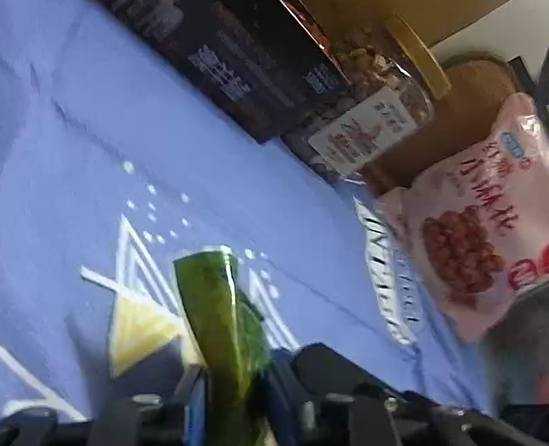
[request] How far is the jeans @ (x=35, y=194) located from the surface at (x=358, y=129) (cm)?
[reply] Not found
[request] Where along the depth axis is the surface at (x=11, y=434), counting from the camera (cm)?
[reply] 7.6
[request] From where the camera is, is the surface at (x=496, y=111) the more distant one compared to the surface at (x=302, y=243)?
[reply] Yep
